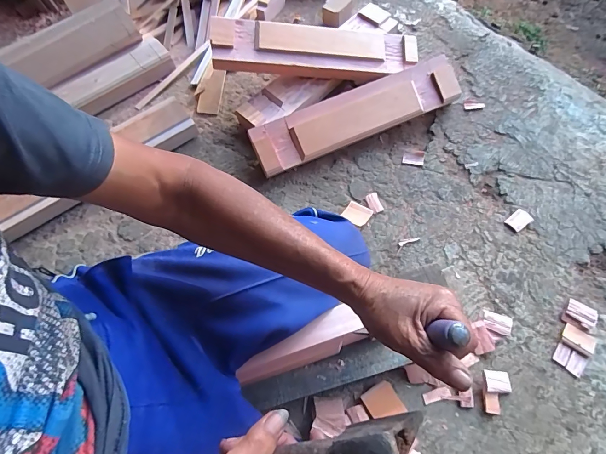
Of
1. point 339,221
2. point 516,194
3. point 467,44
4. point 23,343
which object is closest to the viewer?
point 23,343

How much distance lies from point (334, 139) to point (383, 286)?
1.750 ft

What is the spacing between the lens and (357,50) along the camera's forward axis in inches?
34.43

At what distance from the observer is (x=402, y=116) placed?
2.687ft

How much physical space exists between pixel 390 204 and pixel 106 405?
641 mm

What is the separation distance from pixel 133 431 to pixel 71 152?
0.852ft

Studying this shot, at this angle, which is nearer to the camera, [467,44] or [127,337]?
[127,337]

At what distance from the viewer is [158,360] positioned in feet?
1.32

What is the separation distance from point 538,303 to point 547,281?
0.172 feet

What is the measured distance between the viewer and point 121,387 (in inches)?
13.19

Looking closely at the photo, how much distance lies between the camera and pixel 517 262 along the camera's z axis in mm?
724

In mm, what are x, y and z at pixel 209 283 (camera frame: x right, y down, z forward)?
(-118, 71, 453)

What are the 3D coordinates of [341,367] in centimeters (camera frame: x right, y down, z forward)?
(6.4, 23.6, 60.4)

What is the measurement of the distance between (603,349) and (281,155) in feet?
2.35

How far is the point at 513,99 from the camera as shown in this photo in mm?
889

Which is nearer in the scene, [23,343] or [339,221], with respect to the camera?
[23,343]

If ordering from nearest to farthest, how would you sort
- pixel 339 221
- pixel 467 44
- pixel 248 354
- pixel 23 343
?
pixel 23 343 < pixel 248 354 < pixel 339 221 < pixel 467 44

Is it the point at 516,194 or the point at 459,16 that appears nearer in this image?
the point at 516,194

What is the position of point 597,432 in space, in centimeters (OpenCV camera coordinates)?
(48.3, 33.8, 59.2)

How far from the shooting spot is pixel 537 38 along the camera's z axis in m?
1.11

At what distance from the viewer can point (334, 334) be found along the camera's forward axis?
518 millimetres

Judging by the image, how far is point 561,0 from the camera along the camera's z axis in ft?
3.88

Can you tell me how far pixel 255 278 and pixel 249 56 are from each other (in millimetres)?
580
